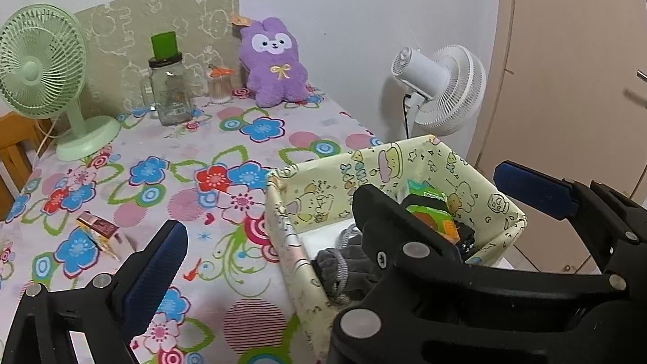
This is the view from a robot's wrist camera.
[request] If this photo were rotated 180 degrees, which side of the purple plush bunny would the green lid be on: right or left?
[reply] right
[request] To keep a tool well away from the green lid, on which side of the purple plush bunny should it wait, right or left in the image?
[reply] right
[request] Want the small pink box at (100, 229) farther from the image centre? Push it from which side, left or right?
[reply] right
